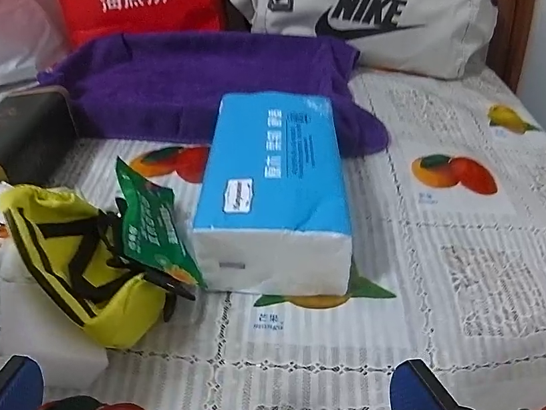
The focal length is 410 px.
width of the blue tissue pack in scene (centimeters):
8
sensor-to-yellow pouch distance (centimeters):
22
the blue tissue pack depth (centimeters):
21
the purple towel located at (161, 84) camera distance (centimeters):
46
